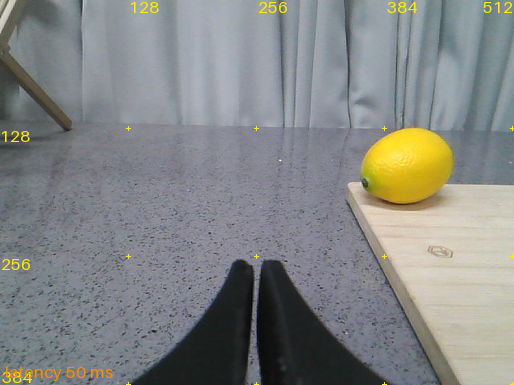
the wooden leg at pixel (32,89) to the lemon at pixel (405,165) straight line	51.8 cm
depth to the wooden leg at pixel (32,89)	57.1 cm
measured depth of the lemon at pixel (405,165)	33.6 cm
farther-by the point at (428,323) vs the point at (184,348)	14.6 cm
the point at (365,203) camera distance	36.4 cm
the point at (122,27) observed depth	66.8 cm
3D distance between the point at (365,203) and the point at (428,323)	15.8 cm
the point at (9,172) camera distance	48.0 cm
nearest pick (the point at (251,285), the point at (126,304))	The point at (251,285)
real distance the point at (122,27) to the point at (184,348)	69.4 cm
